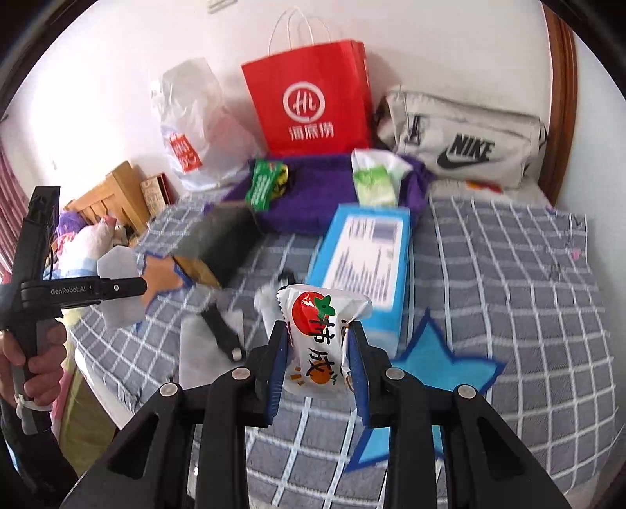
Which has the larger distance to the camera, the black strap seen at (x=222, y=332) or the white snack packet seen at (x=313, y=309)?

the black strap

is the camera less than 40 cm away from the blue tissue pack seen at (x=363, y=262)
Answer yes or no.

yes

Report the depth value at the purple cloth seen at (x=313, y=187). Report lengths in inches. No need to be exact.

about 17 in

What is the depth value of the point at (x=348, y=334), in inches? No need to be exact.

about 4 in

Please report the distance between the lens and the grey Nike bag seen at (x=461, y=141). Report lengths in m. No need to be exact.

about 0.34 m

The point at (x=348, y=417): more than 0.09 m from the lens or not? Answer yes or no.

yes

